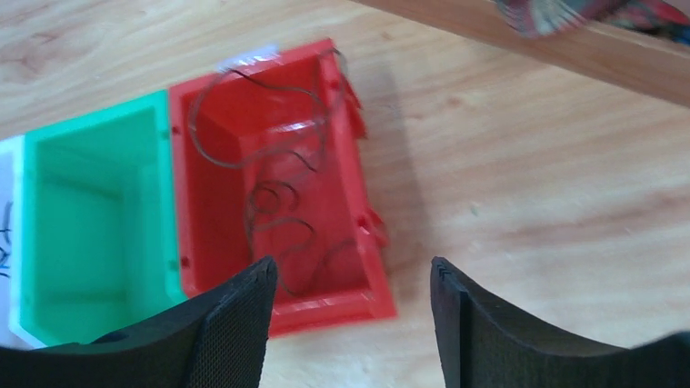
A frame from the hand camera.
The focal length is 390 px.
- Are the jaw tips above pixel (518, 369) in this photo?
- Yes.
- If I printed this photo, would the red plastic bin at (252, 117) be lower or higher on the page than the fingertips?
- Higher.
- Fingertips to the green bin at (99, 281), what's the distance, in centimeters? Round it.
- ~26 centimeters.
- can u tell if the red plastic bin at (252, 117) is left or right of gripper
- Left.
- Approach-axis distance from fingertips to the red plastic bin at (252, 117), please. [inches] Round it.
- ~7 inches.
